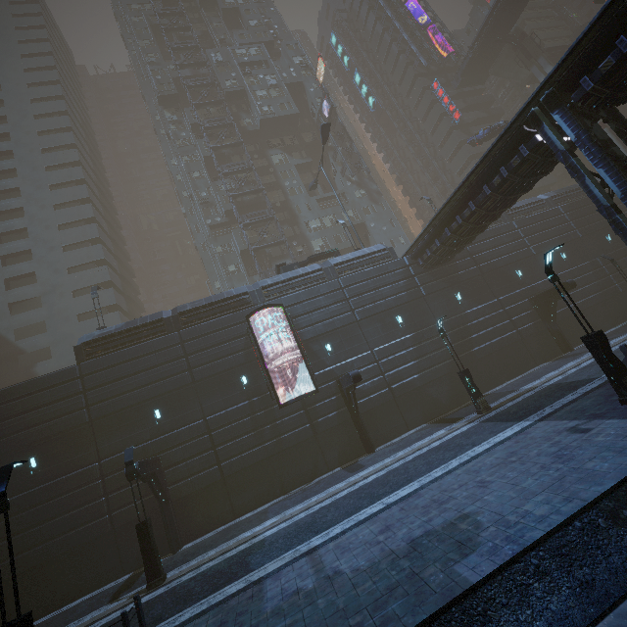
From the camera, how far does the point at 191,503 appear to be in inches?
706

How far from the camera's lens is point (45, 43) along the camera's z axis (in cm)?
4612

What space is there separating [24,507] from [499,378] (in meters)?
30.5

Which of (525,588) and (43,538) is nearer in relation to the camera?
(525,588)

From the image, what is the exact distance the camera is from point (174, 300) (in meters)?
69.2

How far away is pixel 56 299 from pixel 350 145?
42.6 metres

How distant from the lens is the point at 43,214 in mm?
37156

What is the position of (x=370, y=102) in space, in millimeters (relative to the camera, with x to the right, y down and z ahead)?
(11277, -41543, 61688)

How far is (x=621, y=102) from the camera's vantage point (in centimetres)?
1287

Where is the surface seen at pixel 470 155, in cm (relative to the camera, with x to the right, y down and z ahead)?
(2415, -2430, 4816)

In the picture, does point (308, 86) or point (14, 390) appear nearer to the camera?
point (14, 390)

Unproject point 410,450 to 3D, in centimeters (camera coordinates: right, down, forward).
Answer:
(507, 710, 1630)

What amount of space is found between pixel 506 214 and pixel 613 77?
63.6 feet

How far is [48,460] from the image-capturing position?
17.6 metres

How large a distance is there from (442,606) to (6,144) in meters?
59.5

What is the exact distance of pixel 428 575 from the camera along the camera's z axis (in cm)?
649

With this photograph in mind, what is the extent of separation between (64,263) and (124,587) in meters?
34.1

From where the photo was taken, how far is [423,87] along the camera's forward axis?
5216cm

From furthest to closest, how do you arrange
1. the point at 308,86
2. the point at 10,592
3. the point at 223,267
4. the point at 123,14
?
the point at 123,14
the point at 308,86
the point at 223,267
the point at 10,592

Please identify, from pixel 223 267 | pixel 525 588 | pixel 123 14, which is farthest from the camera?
pixel 123 14

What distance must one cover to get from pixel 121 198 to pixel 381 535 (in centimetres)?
8941

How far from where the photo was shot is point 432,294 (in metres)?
25.1

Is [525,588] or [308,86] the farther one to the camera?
[308,86]
